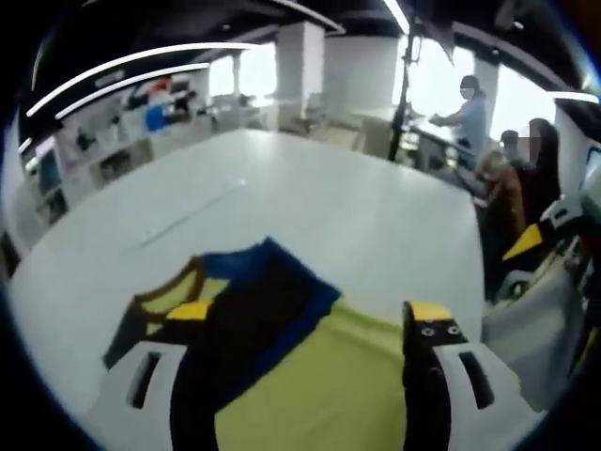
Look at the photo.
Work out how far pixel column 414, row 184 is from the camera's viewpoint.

52.8 centimeters.

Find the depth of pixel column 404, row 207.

43.0 centimeters.

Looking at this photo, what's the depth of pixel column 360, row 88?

352.0 centimeters.

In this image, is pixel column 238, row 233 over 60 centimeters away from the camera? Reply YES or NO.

NO.

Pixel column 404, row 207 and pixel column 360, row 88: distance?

426.1 centimeters.

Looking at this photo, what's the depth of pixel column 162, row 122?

157.1 centimeters.

